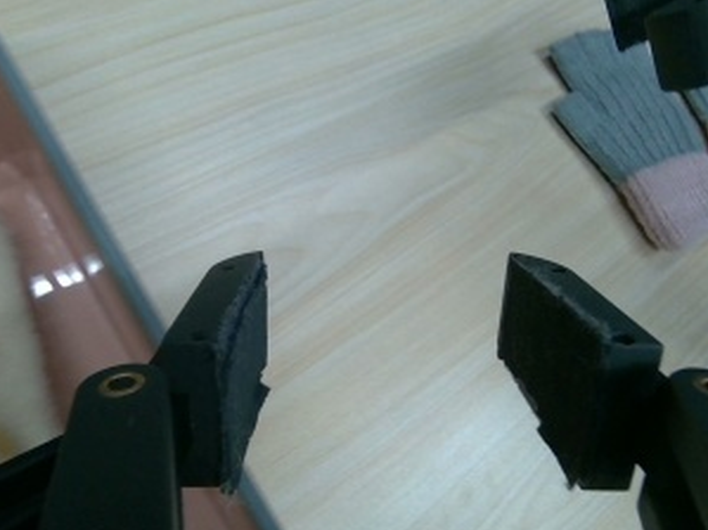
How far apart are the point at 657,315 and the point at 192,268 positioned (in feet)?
0.87

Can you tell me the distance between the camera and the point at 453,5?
337 mm

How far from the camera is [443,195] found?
0.941ft

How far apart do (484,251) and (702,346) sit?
149 mm

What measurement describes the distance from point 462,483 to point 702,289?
206 millimetres

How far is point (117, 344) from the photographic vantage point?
20.9 cm

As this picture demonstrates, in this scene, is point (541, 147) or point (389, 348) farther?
point (541, 147)

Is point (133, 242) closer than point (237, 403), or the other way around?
point (237, 403)

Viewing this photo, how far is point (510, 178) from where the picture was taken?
0.30 metres

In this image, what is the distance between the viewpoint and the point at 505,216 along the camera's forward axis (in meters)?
0.29

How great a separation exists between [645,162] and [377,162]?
0.17 metres

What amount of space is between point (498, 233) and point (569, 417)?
0.22m

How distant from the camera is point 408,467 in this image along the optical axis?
23.4 centimetres

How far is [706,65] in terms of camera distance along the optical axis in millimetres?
136

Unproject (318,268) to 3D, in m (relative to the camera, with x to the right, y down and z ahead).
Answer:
(-0.017, 0.002, 0.250)

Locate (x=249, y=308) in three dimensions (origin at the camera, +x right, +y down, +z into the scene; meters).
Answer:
(-0.018, 0.008, 0.088)

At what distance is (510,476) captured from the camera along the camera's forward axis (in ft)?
0.81

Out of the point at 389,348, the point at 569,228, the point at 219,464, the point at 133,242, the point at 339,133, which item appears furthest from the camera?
the point at 569,228

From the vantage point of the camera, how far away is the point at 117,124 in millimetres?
241

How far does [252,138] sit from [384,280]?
0.10m

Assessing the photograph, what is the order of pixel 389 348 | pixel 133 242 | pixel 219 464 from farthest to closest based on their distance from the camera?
pixel 389 348 → pixel 133 242 → pixel 219 464

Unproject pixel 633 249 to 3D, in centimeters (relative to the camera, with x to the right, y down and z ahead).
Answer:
(17.1, -0.9, 31.7)

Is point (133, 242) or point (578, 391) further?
point (133, 242)
